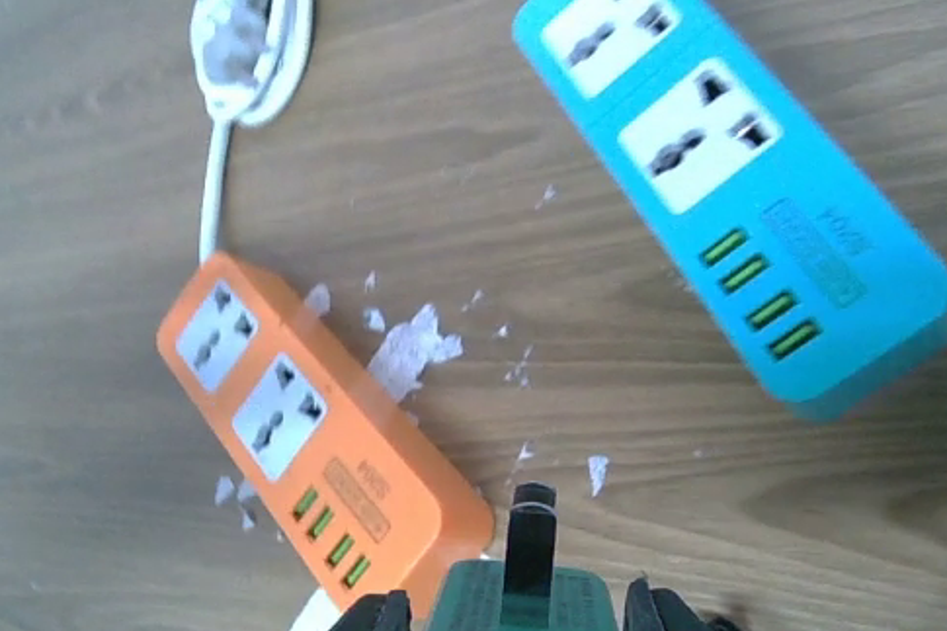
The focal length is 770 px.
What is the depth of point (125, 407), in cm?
36.0
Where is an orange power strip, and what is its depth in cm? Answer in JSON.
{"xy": [375, 508], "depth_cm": 23.6}
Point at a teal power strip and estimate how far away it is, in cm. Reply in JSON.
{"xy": [826, 292], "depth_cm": 18.4}
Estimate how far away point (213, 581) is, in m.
0.309
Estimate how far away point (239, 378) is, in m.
0.277
